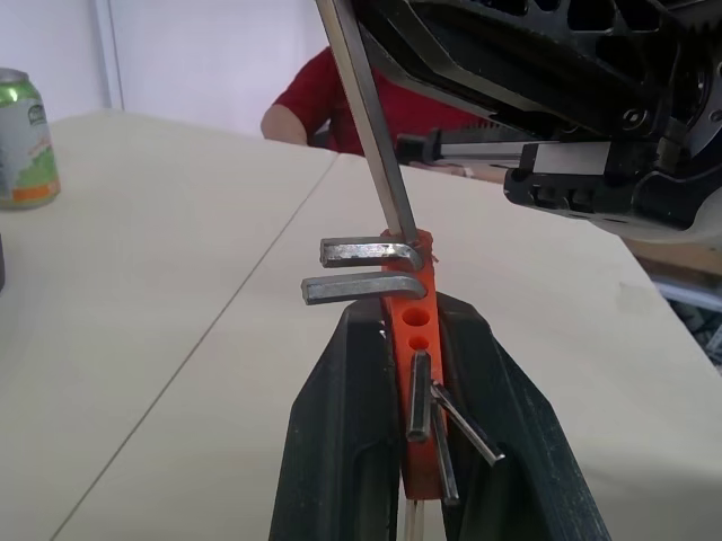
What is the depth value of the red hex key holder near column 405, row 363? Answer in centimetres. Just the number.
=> 7.1
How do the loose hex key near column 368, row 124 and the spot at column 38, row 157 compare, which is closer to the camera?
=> loose hex key near column 368, row 124
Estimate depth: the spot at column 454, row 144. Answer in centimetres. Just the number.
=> 13.2
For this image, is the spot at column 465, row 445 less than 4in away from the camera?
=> yes
